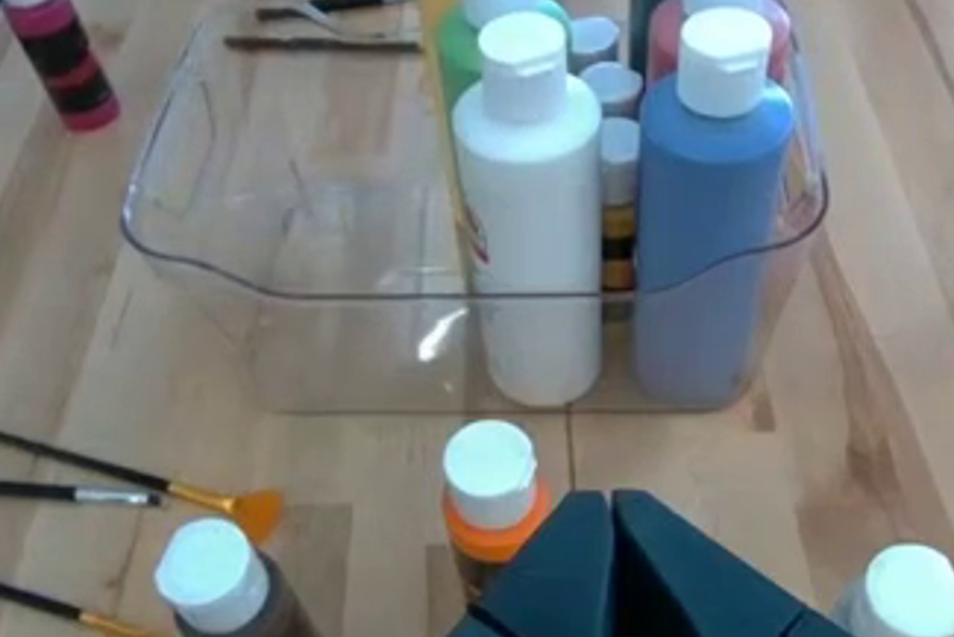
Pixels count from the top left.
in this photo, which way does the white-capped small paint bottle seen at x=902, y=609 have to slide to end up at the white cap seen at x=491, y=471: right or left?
left
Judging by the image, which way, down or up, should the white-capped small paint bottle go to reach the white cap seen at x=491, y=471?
up
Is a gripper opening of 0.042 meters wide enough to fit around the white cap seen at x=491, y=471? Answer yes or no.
yes
